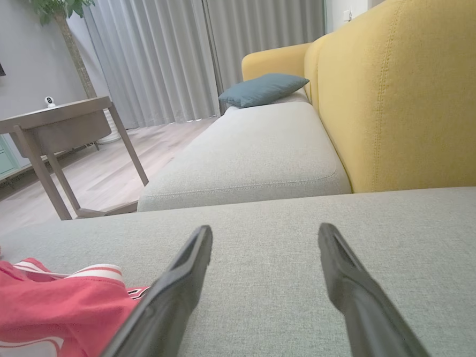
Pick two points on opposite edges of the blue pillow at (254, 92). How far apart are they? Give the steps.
Physical size: about 52.5 cm
Opposite edges: (226, 102), (302, 77)
Size in the image = sqrt((302 - 226)^2 + (102 - 77)^2) = 80 px
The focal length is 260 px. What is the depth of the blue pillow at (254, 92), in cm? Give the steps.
Distance = focal length * physical size / size in the image = 260 * 52.5 / 80 = 170.6 cm
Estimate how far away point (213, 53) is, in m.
3.37
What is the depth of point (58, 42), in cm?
289.2
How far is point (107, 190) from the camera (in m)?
1.77
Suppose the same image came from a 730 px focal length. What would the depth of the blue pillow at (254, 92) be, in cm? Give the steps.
Distance = focal length * physical size / size in the image = 730 * 52.5 / 80 = 479.1 cm
